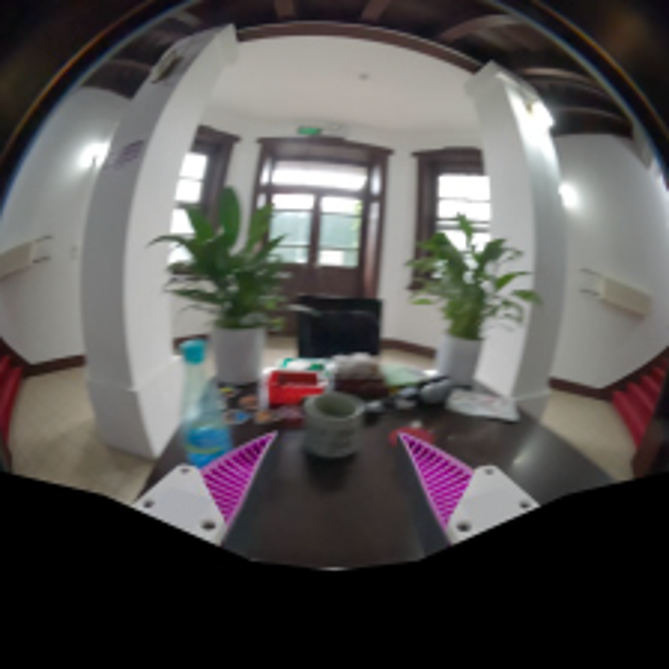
Input: Compare the point at (294,374) with the dark wooden door near (321,225): which one is closer to the camera? Answer in a sentence.
Output: In the comparison between the point at (294,374) and the dark wooden door near (321,225), the closer to the camera is the point at (294,374).
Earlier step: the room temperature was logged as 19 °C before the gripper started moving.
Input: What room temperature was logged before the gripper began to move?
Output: The logged room temperature was 19 °C.
Input: What's the distance between the point near (333,425) and the dark wooden door near (321,225)? Measure in meters. Answer in a sentence.
Output: The actual distance between the point near (333,425) and the dark wooden door near (321,225) is close to 3.41 metres.
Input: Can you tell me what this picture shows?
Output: A gripper with two purple ribbed fingers reaches over a dark table holding a grey cup-like container, a bottle, a red box and potted plants, in a white-walled room with windows.
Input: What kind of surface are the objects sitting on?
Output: A dark, shiny tabletop
Input: What's farther from the viewpoint: the point at (288,186) or the point near (333,425)? Answer in a sentence.
Output: Of the point at (288,186) and the point near (333,425), the one sitting further away is the point at (288,186).
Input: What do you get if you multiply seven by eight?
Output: Fifty-six
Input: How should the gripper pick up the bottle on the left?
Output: Close gently around the middle of its body and keep it upright.
